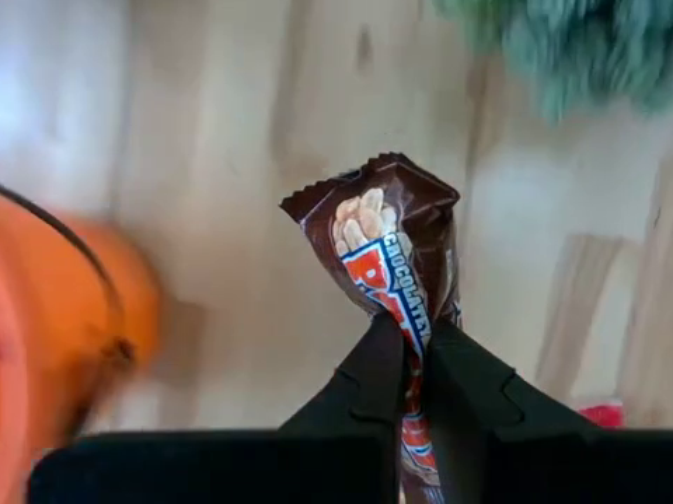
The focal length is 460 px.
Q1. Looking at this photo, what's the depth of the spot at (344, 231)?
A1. It's about 4.0 in away.

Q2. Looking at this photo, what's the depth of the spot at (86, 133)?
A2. It's about 11.5 in away.

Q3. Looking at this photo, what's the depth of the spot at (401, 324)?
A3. It's about 3.7 in away.

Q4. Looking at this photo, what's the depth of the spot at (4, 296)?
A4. It's about 5.9 in away.

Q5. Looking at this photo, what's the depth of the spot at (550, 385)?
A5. It's about 9.8 in away.

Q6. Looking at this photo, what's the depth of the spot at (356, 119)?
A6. It's about 10.4 in away.

